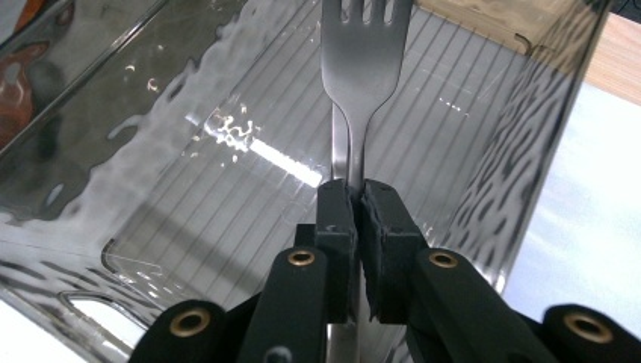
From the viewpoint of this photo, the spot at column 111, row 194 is 16 cm away.
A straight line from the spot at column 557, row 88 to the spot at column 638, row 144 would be 11 cm long.
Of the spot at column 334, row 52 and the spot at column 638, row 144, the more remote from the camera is the spot at column 638, row 144.
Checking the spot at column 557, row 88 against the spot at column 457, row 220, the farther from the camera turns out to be the spot at column 457, row 220.
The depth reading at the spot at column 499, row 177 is 14 cm.
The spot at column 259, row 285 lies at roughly 16 cm from the camera.
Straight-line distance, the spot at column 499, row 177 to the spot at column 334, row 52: 10 cm.
